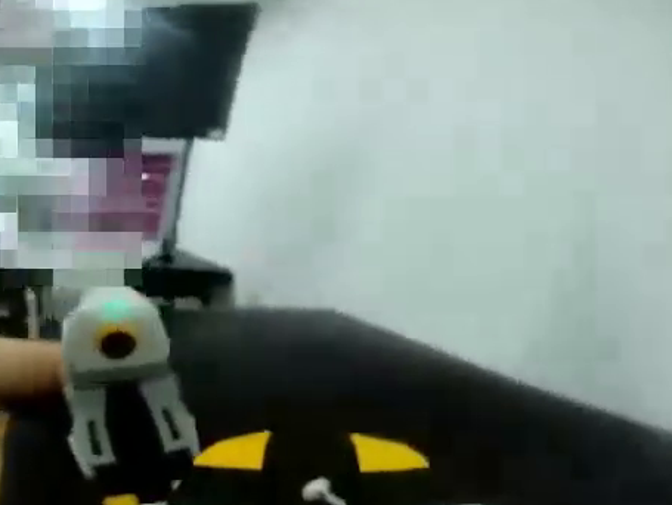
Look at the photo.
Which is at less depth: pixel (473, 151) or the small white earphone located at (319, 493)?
Looks like the small white earphone located at (319, 493).
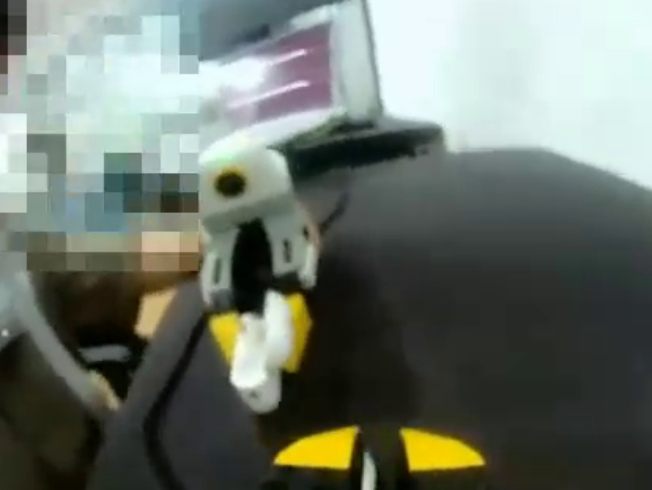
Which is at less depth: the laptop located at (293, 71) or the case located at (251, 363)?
Looks like the case.
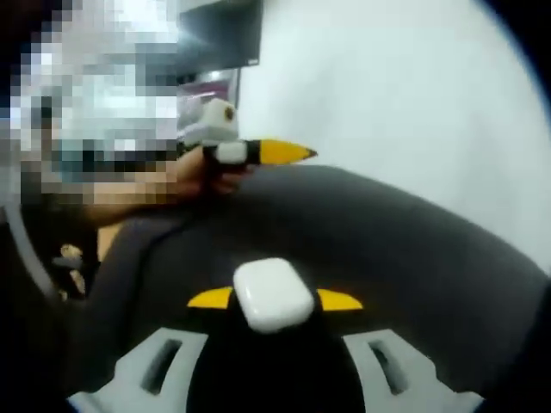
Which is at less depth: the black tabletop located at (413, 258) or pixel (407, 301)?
Looks like pixel (407, 301).
